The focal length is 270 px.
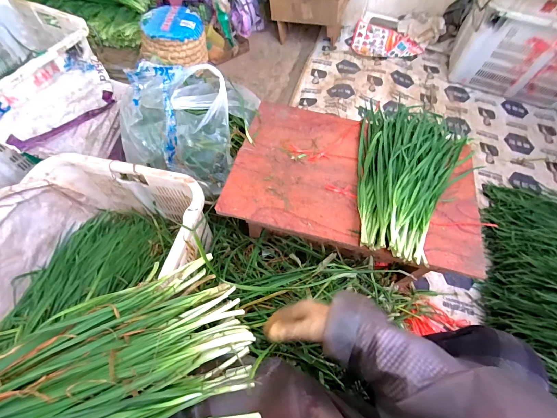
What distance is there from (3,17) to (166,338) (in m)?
1.405

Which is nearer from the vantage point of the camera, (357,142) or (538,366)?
(538,366)

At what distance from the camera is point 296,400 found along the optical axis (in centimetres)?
38.1

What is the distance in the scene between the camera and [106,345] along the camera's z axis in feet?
1.071

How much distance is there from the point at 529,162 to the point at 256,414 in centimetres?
133.0

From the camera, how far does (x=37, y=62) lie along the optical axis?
0.875 metres

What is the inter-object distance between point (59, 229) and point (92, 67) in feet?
1.929

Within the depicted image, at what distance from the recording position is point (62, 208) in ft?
2.458

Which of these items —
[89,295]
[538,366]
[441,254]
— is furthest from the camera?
[89,295]

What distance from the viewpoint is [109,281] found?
2.301 feet

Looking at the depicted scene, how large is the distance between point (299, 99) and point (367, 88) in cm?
30.5

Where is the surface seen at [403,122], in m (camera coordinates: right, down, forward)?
(0.330, -0.229, 0.721)

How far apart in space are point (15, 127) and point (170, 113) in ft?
1.772

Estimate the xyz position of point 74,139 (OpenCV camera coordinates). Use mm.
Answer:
(-715, -245, 957)

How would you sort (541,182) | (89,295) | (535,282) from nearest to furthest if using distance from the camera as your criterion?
(89,295), (535,282), (541,182)

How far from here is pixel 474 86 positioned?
123.4cm

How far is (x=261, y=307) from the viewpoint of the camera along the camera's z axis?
24.37 inches

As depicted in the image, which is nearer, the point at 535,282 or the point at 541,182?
the point at 535,282

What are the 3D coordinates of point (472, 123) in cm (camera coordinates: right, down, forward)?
(82.6, -36.5, 115.8)

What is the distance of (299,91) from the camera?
1.249 meters

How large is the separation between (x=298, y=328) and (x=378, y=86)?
118.1cm

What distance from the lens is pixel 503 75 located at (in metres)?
1.145

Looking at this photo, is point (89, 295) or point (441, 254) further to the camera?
point (89, 295)
